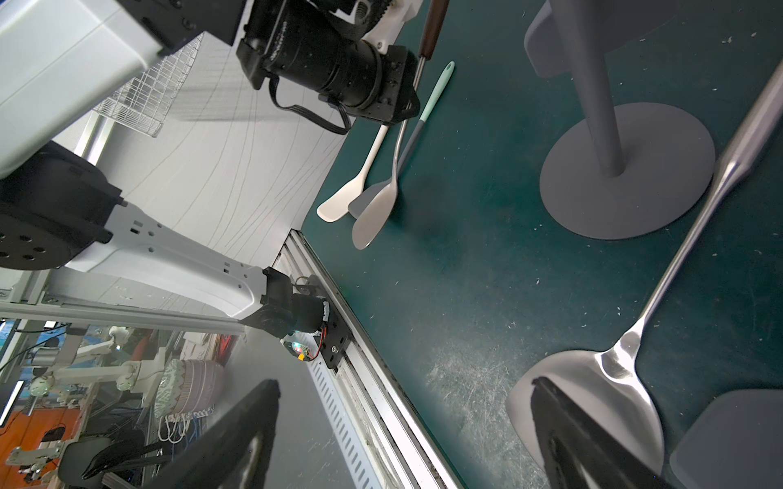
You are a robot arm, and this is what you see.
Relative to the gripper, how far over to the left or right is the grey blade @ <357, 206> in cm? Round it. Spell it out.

left: nine centimetres

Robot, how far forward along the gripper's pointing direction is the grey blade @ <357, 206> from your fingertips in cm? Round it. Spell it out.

forty-two centimetres

